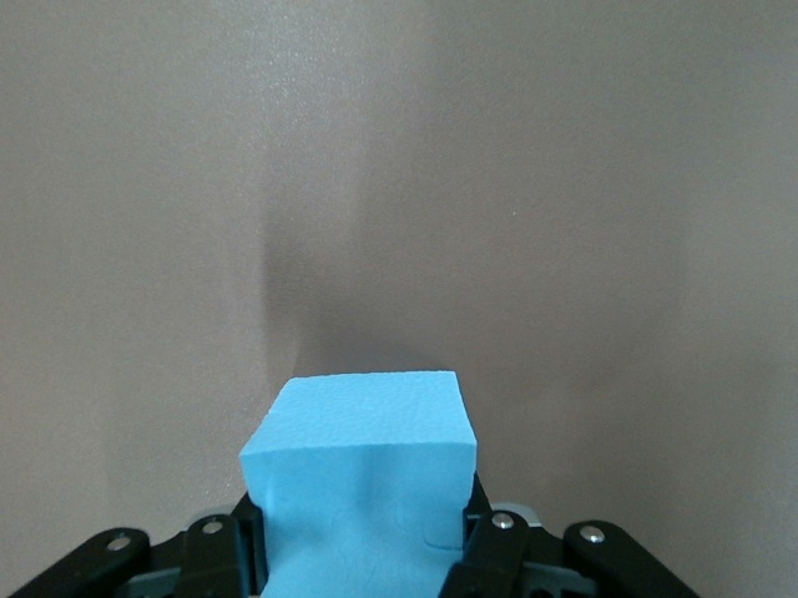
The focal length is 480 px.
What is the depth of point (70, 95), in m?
0.161
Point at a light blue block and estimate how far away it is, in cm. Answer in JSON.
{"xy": [358, 464], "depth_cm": 12.1}
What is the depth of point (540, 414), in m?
0.182
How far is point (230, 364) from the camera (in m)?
0.177
